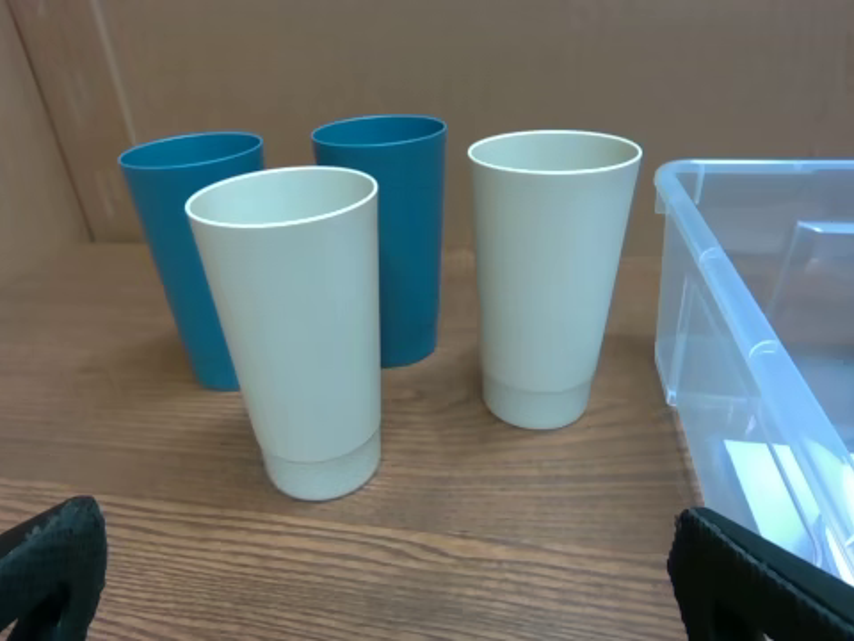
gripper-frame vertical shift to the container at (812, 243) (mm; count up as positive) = -46
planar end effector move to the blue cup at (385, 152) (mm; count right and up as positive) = [-5, +11]
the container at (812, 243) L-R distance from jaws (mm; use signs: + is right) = +274
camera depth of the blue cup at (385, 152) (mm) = 347
